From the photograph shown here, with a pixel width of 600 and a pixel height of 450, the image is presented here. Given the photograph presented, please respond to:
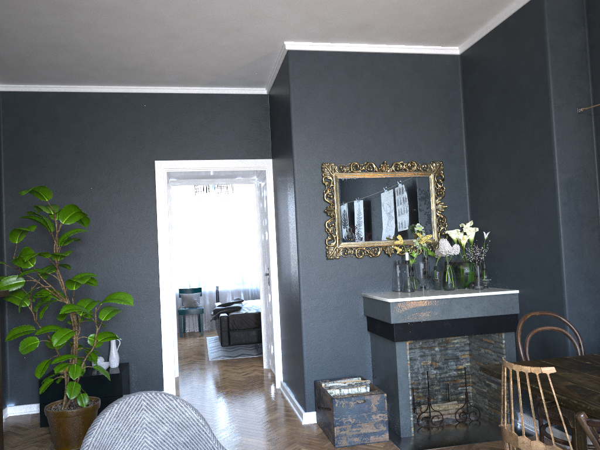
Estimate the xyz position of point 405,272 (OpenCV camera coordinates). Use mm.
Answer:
(823, 304, 4066)

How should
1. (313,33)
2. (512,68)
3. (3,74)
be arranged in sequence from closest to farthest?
(512,68)
(313,33)
(3,74)

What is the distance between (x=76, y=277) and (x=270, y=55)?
238 cm

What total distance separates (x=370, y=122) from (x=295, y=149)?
0.68 meters

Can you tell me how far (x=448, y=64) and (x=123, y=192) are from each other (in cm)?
317

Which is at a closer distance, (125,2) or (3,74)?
(125,2)

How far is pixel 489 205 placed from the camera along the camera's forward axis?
13.5 feet

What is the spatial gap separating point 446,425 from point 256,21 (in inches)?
128

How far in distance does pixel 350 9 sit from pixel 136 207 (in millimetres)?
2677

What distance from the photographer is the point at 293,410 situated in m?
4.35

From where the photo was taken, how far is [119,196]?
4.94 meters

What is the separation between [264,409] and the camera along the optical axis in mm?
4449

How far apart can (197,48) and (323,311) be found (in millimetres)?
2332

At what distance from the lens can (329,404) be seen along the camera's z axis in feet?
11.8

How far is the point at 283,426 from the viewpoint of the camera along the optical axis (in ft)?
13.1

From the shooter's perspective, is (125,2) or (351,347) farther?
(351,347)

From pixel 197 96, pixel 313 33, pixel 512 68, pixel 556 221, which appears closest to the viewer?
pixel 556 221

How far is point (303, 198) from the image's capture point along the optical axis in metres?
4.12

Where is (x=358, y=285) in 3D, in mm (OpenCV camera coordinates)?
(474, 416, 4180)

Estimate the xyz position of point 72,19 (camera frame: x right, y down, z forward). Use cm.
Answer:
(-156, -147, 357)

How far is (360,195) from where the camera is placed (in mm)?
4195

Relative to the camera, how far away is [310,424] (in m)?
3.99

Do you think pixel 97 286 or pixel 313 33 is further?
pixel 97 286
